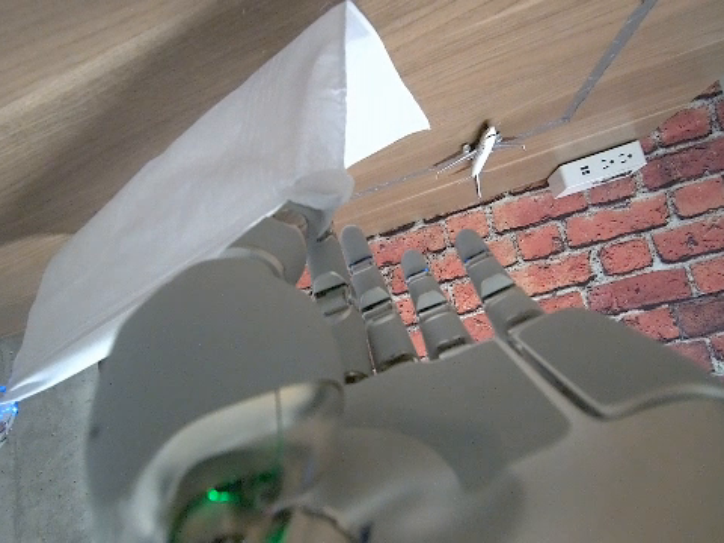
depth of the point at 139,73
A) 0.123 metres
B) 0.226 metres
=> B)
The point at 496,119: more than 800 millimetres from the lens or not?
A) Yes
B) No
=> B)
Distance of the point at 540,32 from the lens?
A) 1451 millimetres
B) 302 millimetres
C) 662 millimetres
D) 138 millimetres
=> B)
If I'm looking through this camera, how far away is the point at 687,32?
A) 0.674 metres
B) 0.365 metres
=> B)
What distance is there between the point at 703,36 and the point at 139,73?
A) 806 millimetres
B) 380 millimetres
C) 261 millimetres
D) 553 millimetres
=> D)
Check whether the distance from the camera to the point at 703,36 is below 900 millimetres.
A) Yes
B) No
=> A)
